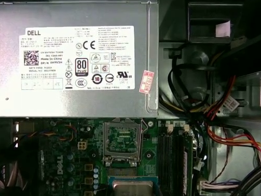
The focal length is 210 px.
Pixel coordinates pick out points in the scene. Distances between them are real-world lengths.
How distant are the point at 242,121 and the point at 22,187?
0.796ft

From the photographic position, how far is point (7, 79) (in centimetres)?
13.5

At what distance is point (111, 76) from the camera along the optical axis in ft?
0.453

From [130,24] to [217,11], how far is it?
6.0cm

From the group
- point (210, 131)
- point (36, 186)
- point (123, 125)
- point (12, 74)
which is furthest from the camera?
point (123, 125)

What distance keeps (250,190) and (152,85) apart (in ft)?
0.569

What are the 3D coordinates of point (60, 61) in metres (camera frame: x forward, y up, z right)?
(0.137, 0.025, -0.047)

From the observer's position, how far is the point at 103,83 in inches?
5.42

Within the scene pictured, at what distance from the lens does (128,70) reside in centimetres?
13.9

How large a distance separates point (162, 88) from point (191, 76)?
0.044m

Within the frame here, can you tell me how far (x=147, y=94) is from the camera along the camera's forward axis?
5.46 inches

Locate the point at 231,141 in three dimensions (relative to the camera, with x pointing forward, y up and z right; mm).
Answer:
(247, -52, 121)

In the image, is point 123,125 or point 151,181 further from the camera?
point 123,125

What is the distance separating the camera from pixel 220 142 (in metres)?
0.251

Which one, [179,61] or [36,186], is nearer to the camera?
[36,186]

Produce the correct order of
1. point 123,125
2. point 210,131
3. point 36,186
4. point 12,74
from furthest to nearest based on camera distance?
point 123,125
point 210,131
point 36,186
point 12,74

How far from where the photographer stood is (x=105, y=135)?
0.275 m

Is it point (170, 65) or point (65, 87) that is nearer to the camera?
point (65, 87)

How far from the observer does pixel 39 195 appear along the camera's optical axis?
266 millimetres

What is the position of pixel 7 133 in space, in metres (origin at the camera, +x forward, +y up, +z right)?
(0.225, -0.040, -0.141)

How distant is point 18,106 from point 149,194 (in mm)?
111

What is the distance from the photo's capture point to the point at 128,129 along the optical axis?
278mm

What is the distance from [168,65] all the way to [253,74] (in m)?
0.109
